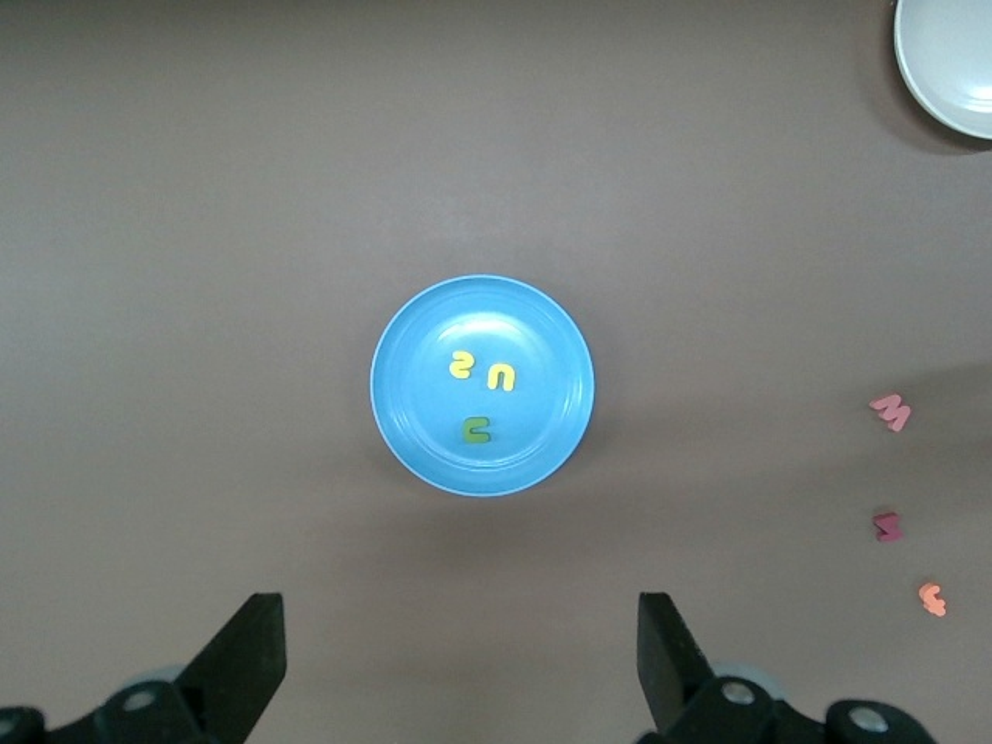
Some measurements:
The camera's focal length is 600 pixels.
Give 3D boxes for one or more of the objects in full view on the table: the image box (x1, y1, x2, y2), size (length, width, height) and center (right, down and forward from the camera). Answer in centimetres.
- blue plate: [370, 274, 594, 498], [19.2, 19.2, 2.1], [-1.2, 1.3, 54.5] cm

